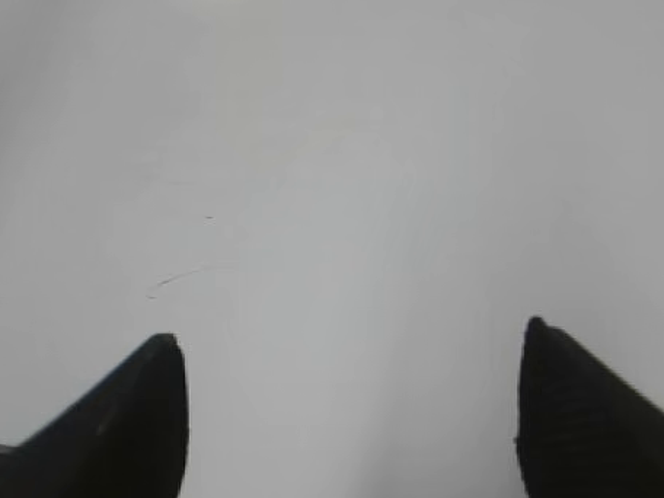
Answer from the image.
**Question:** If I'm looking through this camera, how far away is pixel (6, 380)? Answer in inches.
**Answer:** Roughly 15 in.

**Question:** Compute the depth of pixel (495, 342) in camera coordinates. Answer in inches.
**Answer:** Roughly 14 in.

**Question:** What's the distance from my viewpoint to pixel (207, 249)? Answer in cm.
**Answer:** Roughly 40 cm.

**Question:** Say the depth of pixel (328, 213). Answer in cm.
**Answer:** Roughly 41 cm.

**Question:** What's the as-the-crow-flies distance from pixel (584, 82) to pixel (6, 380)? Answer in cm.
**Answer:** Roughly 37 cm.

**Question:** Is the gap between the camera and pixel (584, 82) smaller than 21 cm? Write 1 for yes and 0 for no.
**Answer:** 0

